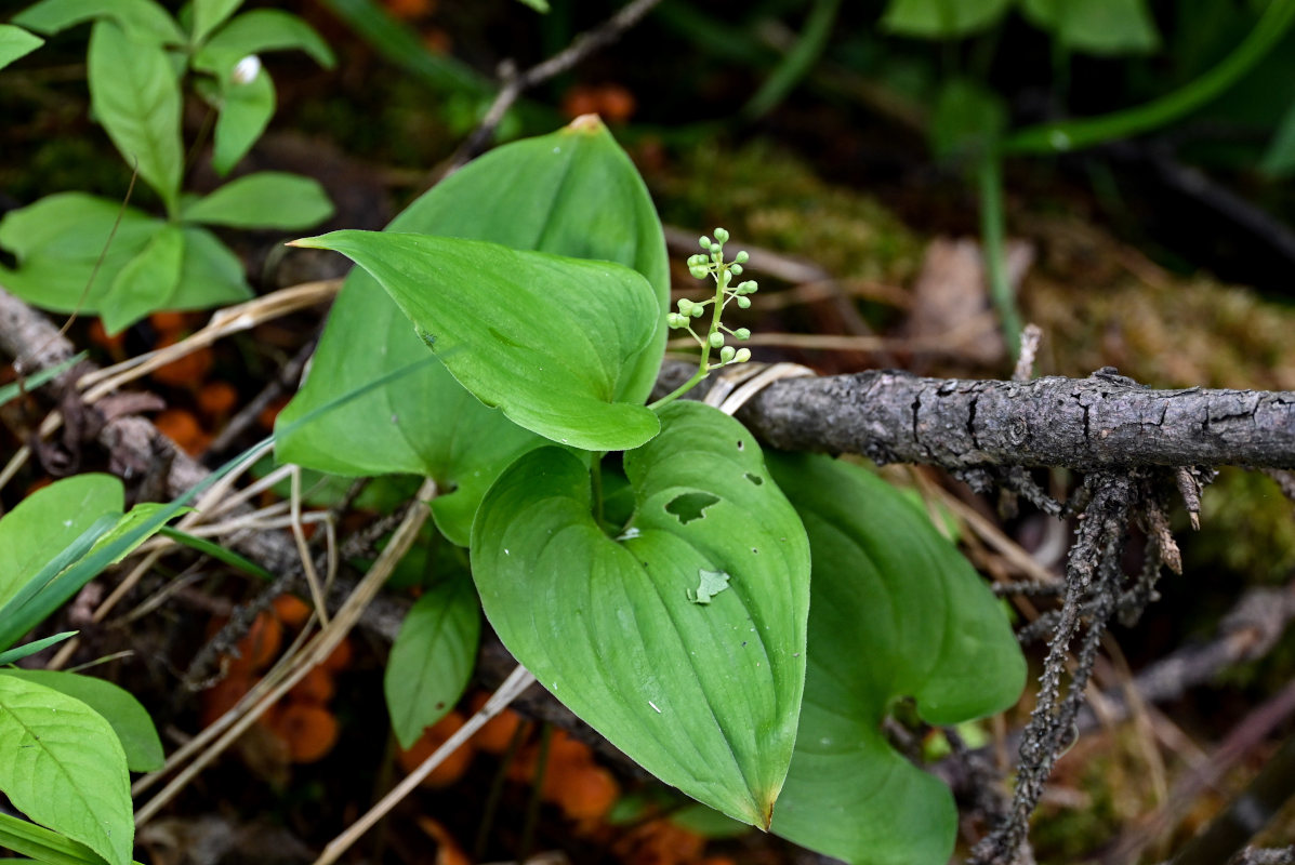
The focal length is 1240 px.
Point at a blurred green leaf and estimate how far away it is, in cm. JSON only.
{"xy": [137, 105], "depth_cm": 21.7}
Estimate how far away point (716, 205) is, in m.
0.31
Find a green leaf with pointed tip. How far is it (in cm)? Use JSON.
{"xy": [646, 609], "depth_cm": 15.3}
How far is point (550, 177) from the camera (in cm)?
18.7
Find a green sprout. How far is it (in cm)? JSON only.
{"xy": [717, 306], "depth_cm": 16.3}
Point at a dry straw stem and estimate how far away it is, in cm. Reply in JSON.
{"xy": [311, 650], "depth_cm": 19.1}
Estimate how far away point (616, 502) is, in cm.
18.1
